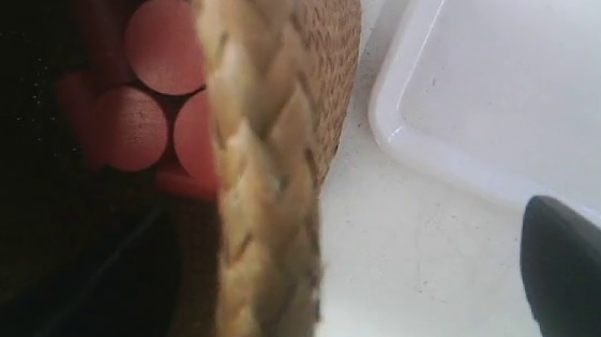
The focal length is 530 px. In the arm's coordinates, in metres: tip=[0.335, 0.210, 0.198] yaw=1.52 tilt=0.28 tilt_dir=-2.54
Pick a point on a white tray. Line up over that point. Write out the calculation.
White tray: pixel (531, 79)
Where the gripper would land: (391, 136)
Offset right in the image ≈ 0.075 m
Offset up in the image ≈ 0.035 m
Image right, in the arm's axes = (cos(yaw), sin(yaw)) = (cos(1.52), sin(1.52)) = (0.051, 0.999)
Image up, in the arm's axes = (-sin(yaw), cos(yaw)) = (-0.999, 0.051)
Move = offset right * image right + offset up * image up = 0.075 * (0.051, 0.999) + 0.035 * (-0.999, 0.051) = (-0.031, 0.077) m
Target = tip + move = (0.335, 0.210) + (-0.031, 0.077) = (0.304, 0.287) m
Length of the move = sqrt((-0.031)^2 + 0.077^2) = 0.083 m
Lined up already (within 0.02 m)? 0.083 >= 0.02, so no
